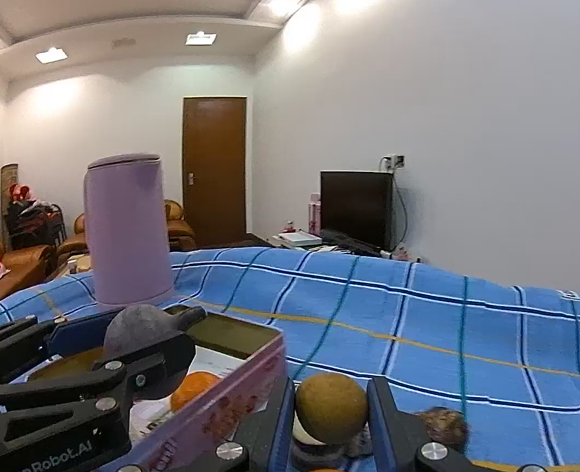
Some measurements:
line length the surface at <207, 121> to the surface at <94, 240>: 424.6 cm
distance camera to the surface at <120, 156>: 43.6 cm
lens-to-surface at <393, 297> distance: 40.5 cm
